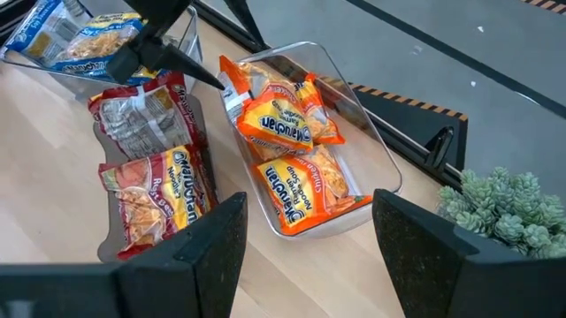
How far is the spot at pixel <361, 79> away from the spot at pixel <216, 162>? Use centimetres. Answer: Approximately 130.1 centimetres.
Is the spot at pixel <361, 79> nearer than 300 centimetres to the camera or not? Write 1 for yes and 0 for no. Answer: 1
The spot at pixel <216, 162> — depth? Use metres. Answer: Approximately 0.438 metres.
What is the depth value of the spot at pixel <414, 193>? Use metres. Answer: Approximately 0.421 metres.
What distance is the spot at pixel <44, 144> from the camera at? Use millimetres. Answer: Approximately 444 millimetres.
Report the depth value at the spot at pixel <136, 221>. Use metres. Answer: Approximately 0.333 metres.
